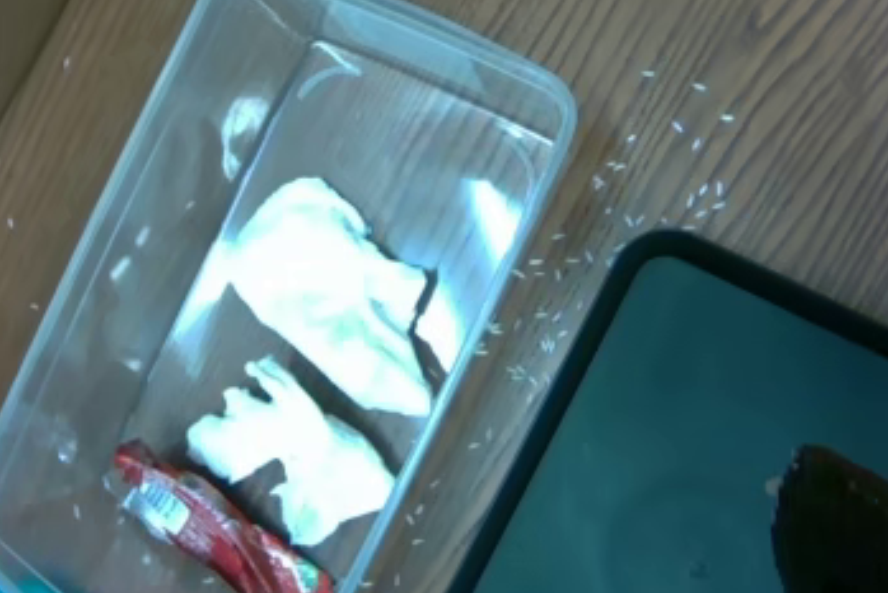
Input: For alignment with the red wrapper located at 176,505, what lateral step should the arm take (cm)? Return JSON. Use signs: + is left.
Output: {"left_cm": 10.8}
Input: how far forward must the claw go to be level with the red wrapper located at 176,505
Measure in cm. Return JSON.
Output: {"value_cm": 25.6}
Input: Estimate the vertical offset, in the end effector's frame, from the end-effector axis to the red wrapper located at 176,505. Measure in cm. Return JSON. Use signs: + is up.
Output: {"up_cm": -26.7}
